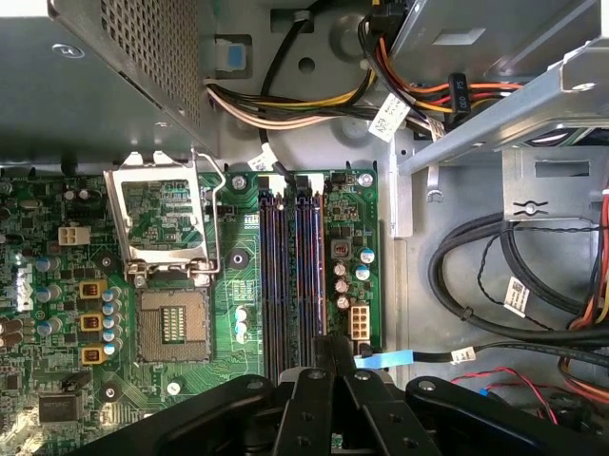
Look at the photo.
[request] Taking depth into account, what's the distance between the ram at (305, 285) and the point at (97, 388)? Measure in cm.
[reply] about 13.4 centimeters
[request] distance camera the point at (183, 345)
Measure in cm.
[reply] about 21.3 centimeters
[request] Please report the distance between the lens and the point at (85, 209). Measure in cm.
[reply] about 21.2 centimeters
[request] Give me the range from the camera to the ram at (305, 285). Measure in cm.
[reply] about 21.0 centimeters
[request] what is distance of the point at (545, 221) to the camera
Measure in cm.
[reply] about 17.8 centimeters
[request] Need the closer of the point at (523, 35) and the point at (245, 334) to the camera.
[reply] the point at (523, 35)
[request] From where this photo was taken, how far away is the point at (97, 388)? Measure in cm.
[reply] about 21.4 centimeters
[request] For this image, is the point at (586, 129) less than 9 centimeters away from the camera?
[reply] no
